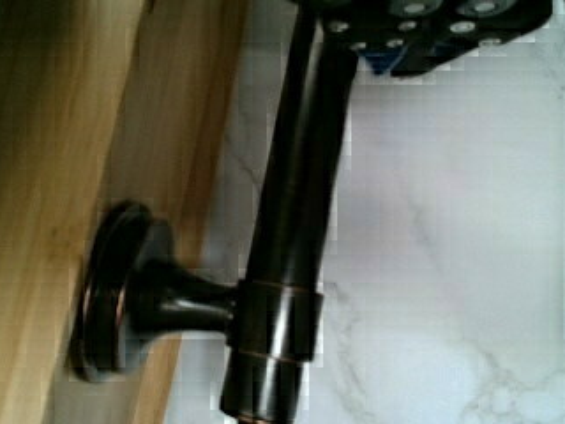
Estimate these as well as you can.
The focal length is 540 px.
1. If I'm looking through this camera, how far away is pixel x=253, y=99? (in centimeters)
25.8
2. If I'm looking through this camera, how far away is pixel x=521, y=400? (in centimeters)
23.0
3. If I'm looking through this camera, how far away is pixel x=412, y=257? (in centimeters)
24.2
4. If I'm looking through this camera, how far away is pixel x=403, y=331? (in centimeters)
23.6
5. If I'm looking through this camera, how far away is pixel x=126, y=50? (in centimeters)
12.2
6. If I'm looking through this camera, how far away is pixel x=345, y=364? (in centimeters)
23.4
